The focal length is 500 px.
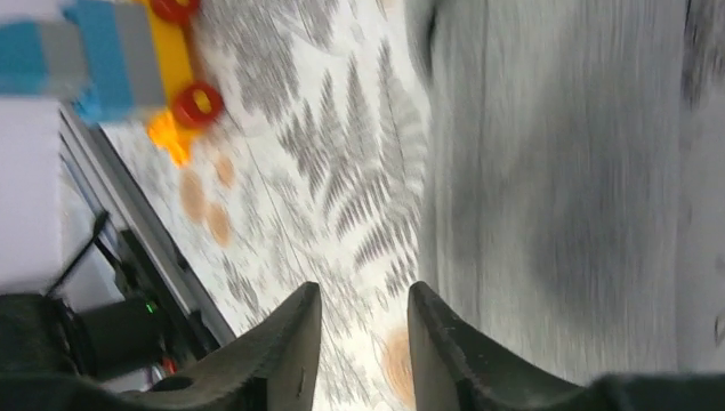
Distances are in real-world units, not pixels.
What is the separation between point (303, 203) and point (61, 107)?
0.451m

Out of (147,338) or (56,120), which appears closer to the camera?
(147,338)

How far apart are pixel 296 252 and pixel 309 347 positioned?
0.560ft

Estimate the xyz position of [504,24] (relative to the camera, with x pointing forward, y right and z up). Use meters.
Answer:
(0.159, 0.045, 0.057)

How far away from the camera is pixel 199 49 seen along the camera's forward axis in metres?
0.311

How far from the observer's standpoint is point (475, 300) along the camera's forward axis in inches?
7.10

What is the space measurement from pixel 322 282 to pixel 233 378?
0.592 ft

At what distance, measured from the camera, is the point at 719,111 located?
124mm

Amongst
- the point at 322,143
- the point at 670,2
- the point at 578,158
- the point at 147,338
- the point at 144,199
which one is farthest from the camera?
the point at 144,199

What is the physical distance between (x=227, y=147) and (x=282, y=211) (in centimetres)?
6.3

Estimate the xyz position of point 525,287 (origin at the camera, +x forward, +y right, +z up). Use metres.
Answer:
(0.165, 0.055, -0.028)

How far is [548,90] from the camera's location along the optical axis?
15.2 centimetres

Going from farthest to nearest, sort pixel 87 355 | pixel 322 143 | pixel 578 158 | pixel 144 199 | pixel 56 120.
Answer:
pixel 56 120
pixel 144 199
pixel 87 355
pixel 322 143
pixel 578 158

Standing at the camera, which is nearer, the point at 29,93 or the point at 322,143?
the point at 322,143

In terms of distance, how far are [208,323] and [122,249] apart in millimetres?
145

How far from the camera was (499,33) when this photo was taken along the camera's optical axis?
16.1 cm

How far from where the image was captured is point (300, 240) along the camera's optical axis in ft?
0.866

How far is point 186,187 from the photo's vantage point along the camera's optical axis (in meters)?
0.357

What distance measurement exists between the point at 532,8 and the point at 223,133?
0.208m

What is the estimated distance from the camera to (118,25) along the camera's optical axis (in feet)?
0.920

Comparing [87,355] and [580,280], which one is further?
[87,355]

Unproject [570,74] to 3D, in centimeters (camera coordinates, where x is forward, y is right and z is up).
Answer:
(14.6, 6.1, 3.8)

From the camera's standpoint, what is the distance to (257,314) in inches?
12.19
